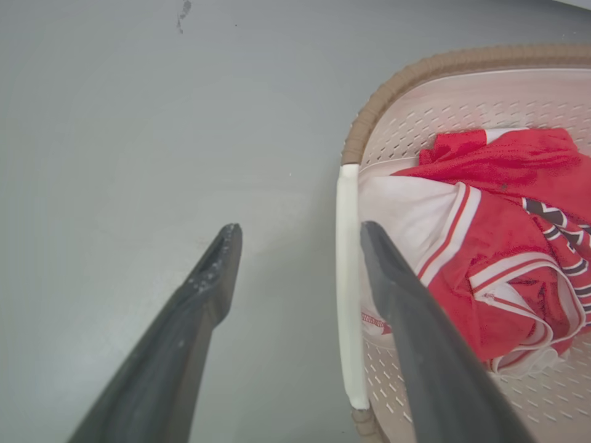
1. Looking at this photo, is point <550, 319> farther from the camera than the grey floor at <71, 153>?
no
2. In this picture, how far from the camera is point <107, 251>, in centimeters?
34.7 centimeters
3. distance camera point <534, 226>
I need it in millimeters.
245 millimeters
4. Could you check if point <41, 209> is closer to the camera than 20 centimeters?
no
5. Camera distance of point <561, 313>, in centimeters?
26.5 centimeters
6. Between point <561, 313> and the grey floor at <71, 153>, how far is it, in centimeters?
54.4 centimeters
